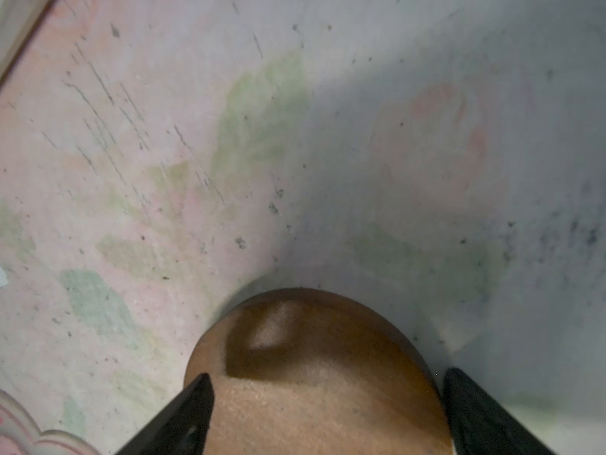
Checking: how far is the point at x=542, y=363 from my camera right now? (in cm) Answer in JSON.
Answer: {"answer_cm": 7.8}
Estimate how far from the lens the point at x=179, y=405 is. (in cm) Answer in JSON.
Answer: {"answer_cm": 7.8}
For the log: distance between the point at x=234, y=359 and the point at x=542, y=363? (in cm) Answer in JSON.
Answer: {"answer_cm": 10.8}
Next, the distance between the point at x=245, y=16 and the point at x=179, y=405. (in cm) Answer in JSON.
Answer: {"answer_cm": 11.7}
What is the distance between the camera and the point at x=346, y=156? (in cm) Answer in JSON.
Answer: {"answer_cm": 8.7}
